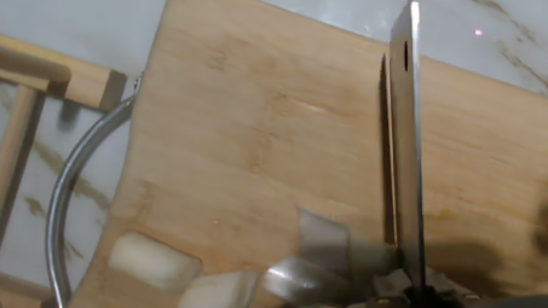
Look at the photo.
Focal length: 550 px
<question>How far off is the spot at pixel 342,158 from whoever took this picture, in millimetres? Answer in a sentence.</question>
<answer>The spot at pixel 342,158 sits 257 mm from the camera.</answer>
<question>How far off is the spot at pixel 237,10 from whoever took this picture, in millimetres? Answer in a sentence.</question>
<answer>The spot at pixel 237,10 sits 260 mm from the camera.</answer>
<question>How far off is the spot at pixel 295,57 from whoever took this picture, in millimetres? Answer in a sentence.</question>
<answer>The spot at pixel 295,57 sits 258 mm from the camera.</answer>
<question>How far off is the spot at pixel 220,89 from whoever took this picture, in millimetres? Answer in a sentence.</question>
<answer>The spot at pixel 220,89 sits 261 mm from the camera.</answer>
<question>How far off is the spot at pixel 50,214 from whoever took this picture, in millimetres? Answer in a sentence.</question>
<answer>The spot at pixel 50,214 sits 282 mm from the camera.</answer>
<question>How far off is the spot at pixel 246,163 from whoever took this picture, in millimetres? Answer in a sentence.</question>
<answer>The spot at pixel 246,163 sits 261 mm from the camera.</answer>
